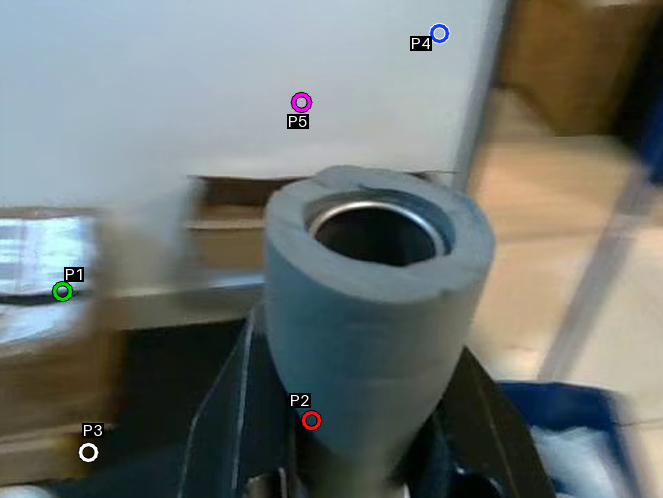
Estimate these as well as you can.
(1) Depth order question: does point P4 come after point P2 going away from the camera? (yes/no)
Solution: Yes
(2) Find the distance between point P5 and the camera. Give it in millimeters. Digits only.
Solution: 824
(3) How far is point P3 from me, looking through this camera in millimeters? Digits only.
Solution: 835
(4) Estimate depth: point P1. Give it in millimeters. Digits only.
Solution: 771
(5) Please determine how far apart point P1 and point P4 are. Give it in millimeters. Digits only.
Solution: 670
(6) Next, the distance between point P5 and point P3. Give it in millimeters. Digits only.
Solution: 632
